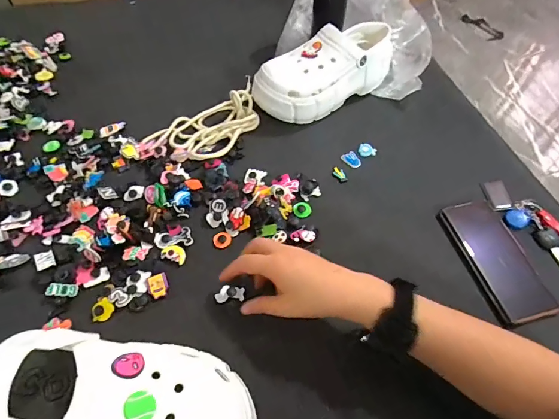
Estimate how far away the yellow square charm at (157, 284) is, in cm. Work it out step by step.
Edges: (154, 274), (161, 297)
Physical size ≈ 2.8 cm
Size in pixels = √((161 − 154)² + (297 − 274)²) = 24 px
Focal length ≈ 350 px
Depth = focal length × physical size ÷ size in pixels = 350 × 2.8 ÷ 24 = 40.8 cm
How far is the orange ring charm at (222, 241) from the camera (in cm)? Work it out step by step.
Edges: (212, 239), (232, 239)
Physical size ≈ 2.6 cm
Size in pixels = 232 − 212 = 20 px
Depth = focal length × physical size ÷ size in pixels = 350 × 2.6 ÷ 20 = 45.5 cm
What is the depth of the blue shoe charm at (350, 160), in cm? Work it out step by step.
Edges: (345, 153), (359, 167)
Physical size ≈ 3.0 cm
Size in pixels = √((359 − 345)² + (167 − 153)²) = 20 px
Depth = focal length × physical size ÷ size in pixels = 350 × 3.0 ÷ 20 = 52.5 cm
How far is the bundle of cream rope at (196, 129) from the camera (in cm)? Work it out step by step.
Edges: (140, 158), (251, 92)
Physical size ≈ 20.4 cm
Size in pixels = √((251 − 140)² + (158 − 92)²) = 129 px
Depth = focal length × physical size ÷ size in pixels = 350 × 20.4 ÷ 129 = 55.3 cm
